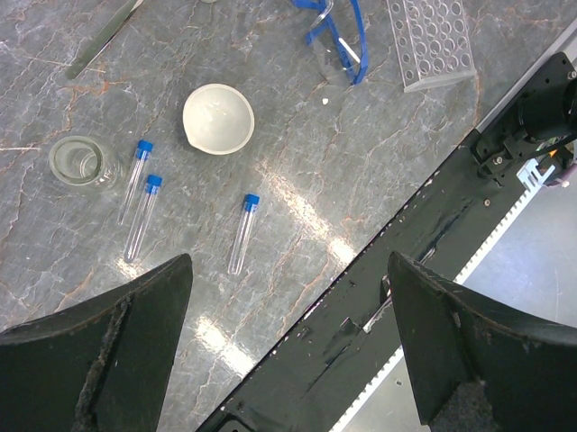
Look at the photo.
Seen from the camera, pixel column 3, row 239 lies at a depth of 30.1 cm.
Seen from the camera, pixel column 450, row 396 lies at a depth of 9.1 cm.
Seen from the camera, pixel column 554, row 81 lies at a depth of 46.3 cm.
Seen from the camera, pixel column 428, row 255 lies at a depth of 42.3 cm.
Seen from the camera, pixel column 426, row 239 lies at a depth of 42.3 cm.
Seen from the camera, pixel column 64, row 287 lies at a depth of 31.5 cm.
